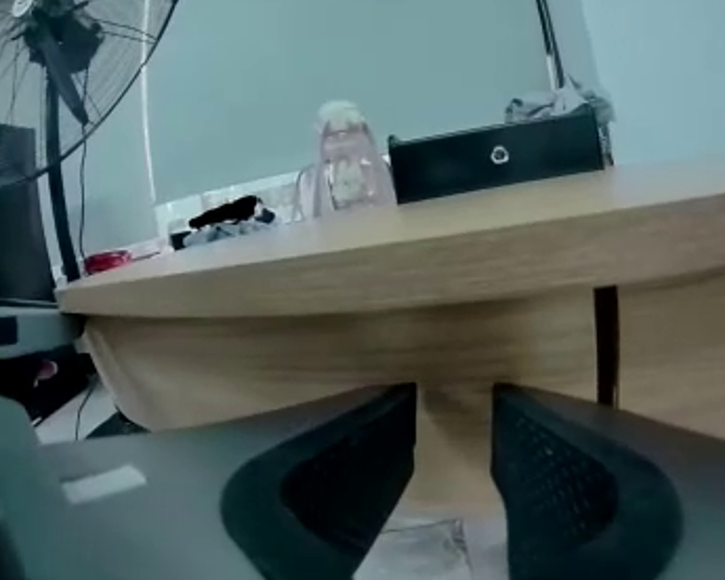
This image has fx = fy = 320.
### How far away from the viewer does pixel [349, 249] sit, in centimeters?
about 7.1 centimeters

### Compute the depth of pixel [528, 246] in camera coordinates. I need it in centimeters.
about 5.4 centimeters

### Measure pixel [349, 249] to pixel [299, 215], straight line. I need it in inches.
about 42.3 inches

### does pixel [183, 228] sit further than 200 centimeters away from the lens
no

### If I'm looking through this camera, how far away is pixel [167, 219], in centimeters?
about 125.5 centimeters

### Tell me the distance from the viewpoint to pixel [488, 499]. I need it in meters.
about 0.122 meters

